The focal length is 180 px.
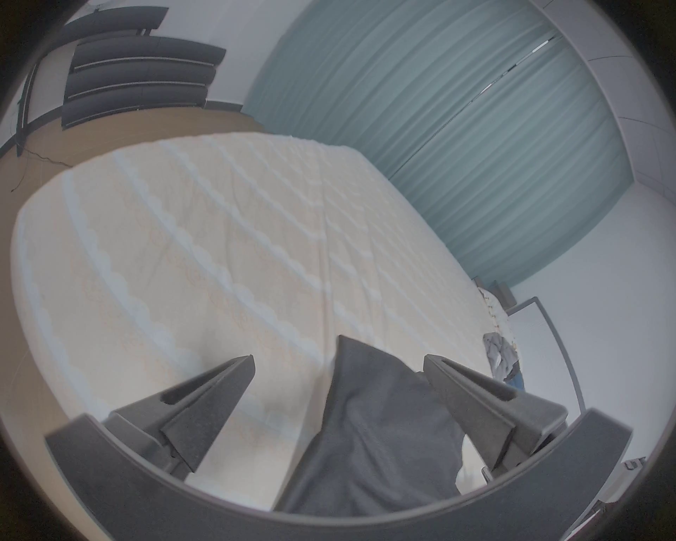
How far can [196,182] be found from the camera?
0.592 feet

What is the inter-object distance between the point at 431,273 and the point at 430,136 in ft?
4.04

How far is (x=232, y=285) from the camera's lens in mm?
157

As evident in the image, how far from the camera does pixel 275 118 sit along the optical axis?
4.502 feet

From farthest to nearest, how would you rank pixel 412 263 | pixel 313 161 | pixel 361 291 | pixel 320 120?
pixel 320 120 > pixel 412 263 > pixel 313 161 > pixel 361 291

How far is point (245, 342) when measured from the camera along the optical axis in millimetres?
139

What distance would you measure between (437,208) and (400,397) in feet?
5.22

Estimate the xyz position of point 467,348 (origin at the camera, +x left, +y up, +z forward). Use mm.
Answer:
(-409, -245, 472)

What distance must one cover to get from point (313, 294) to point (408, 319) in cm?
21.1

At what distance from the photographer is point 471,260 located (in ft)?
5.00

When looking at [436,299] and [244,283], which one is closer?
[244,283]

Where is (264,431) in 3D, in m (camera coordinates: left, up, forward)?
(0.056, -0.125, 0.107)

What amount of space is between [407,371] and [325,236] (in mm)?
235

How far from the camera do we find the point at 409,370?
0.735ft

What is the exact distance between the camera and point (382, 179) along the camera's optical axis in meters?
1.03

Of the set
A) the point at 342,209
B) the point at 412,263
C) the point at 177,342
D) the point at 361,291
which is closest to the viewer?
the point at 177,342

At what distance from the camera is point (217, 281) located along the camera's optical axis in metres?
0.15

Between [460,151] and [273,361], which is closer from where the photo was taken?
[273,361]

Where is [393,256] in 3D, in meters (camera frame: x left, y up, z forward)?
(-0.138, 0.036, 0.437)

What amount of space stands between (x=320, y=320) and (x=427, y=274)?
1.540ft

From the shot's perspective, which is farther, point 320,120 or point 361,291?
point 320,120

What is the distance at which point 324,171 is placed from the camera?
467mm

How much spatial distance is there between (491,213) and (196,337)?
6.211 ft
